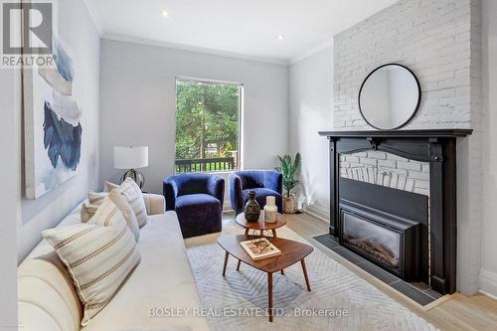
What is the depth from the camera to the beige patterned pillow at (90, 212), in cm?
179.4
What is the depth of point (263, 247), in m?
2.016
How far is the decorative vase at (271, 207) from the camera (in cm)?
249.4
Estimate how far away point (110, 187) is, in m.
2.514
